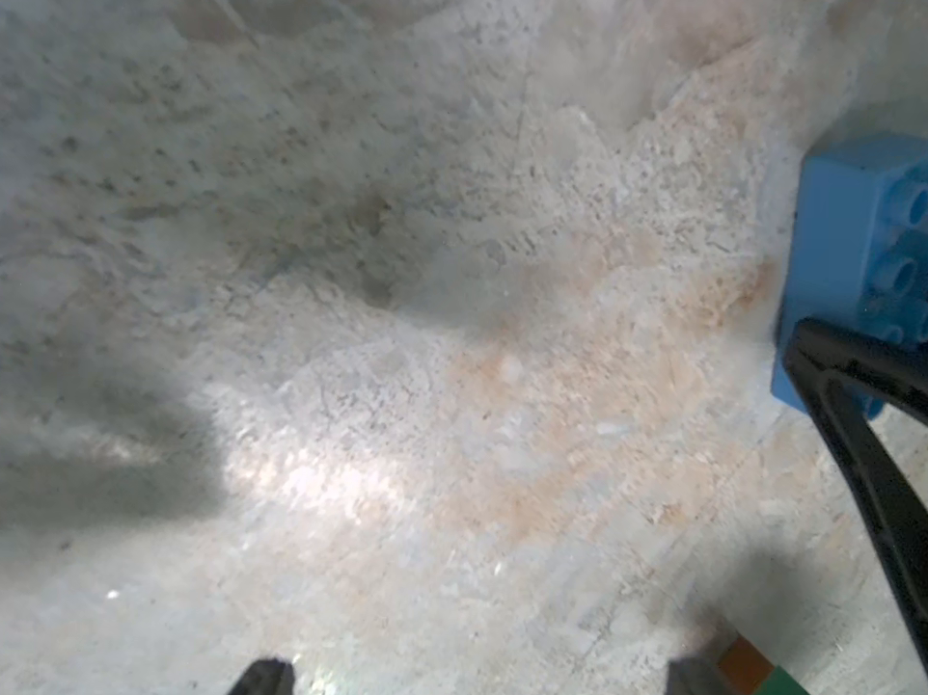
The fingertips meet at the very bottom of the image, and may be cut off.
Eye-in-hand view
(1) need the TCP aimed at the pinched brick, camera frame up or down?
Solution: Up.
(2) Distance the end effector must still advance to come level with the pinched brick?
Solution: ~0.077 m.
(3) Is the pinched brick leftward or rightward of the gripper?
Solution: Right.
